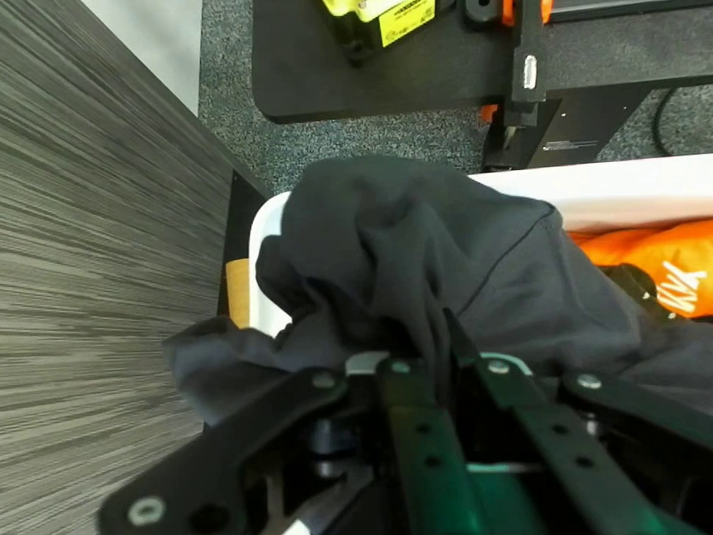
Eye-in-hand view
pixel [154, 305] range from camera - 68.1 centimeters
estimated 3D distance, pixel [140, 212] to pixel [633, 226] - 51.3 centimeters
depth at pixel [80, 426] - 54.2 centimeters
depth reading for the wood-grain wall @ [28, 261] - 45.4 centimeters
